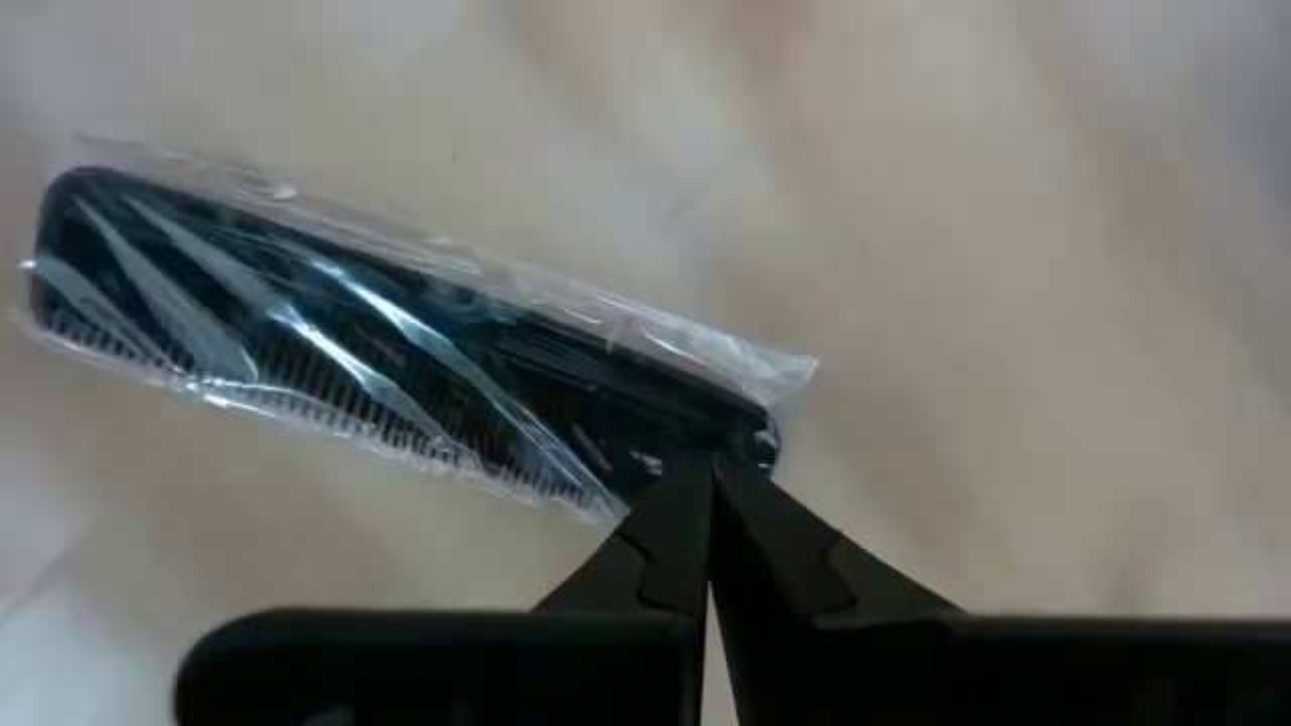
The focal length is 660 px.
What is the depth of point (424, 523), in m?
0.111
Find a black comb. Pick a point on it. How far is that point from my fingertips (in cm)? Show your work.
Where the fingertips would meet: pixel (708, 478), depth ≈ 10.9 cm
Black comb: pixel (271, 319), depth ≈ 10.8 cm
Ahead = object depth − fingertip depth = 10.8 − 10.9 = -0.1 cm
Right of the fingertips ≈ -7.3 cm
Down from the fingertips ≈ -2.6 cm
Distance = √(ahead² + right² + down²) = √((-0.1)² + (-7.3)² + (-2.6)²) = 7.7 cm
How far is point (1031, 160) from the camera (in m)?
0.111
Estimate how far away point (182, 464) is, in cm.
11.0
